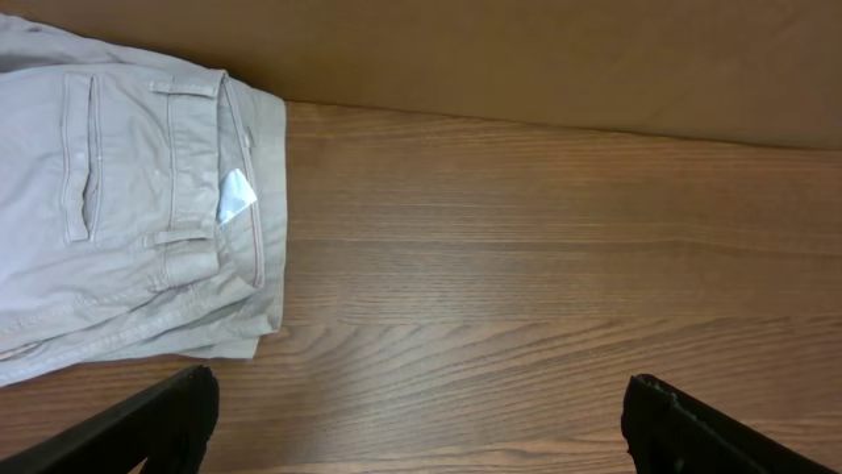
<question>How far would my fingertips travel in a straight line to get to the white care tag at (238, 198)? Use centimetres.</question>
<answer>Roughly 35.3 cm</answer>
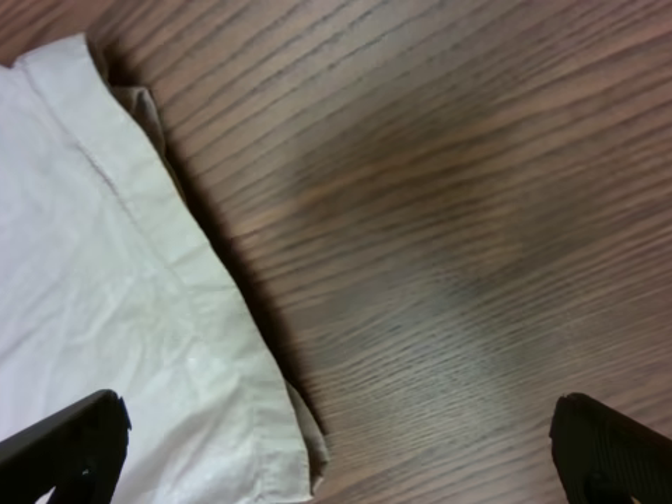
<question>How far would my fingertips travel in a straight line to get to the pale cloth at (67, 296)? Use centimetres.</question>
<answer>Roughly 21.6 cm</answer>
